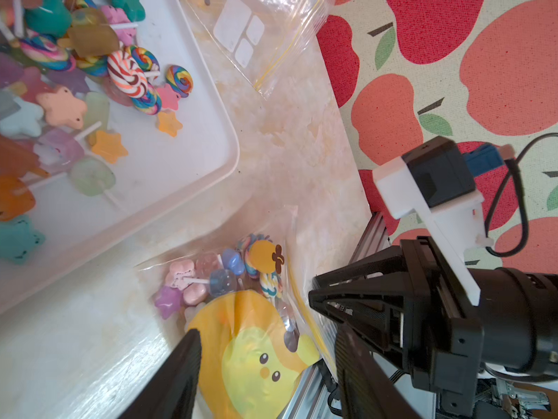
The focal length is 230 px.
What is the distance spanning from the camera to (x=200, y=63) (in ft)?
0.724

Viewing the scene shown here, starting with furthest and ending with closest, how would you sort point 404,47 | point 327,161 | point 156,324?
point 404,47
point 327,161
point 156,324

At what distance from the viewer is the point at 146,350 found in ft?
0.532

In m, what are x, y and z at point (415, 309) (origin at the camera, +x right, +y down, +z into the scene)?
(0.084, 0.059, 0.153)

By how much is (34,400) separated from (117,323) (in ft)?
0.153

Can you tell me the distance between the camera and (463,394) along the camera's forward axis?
0.134m

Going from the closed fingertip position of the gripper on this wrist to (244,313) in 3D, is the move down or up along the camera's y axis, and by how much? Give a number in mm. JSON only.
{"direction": "down", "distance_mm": 25}

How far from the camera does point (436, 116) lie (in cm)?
48.1

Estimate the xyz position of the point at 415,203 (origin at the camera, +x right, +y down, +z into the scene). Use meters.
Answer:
(0.073, -0.003, 0.131)

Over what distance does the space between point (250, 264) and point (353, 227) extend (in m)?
0.324

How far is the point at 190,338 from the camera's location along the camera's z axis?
3.32 inches

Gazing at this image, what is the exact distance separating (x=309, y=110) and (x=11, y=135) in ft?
1.204

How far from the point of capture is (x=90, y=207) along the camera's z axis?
0.144 m

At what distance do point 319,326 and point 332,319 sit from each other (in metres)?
0.017

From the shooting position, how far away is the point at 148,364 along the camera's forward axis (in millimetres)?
162

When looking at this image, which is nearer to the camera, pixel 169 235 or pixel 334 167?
pixel 169 235

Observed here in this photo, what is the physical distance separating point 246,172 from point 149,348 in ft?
0.574

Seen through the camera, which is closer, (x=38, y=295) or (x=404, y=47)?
(x=38, y=295)

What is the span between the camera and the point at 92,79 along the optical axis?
149mm

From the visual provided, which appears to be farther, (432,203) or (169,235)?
(169,235)

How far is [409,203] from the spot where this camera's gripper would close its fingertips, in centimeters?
10.0

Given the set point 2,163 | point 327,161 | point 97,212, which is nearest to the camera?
point 2,163

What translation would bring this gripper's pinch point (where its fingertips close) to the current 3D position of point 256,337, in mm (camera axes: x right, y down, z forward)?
(-12, 42, 83)

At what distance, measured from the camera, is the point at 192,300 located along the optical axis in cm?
17.7

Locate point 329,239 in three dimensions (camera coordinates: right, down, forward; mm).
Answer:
(80, 45, 389)

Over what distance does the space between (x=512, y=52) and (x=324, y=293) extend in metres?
0.499

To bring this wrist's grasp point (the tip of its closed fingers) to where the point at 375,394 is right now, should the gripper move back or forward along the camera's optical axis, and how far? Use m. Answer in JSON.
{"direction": "back", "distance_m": 0.031}
